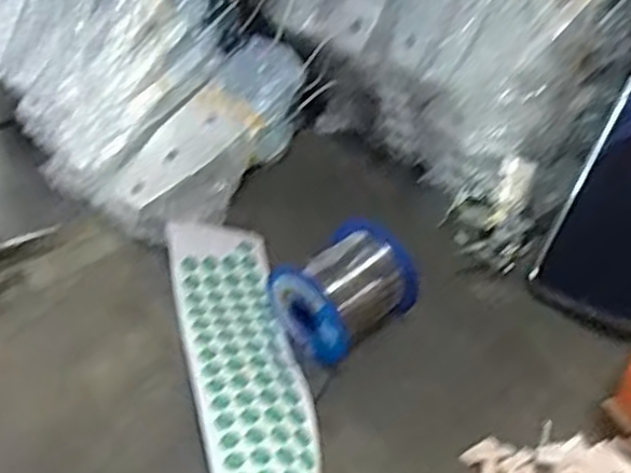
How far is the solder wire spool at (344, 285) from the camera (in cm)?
42.9
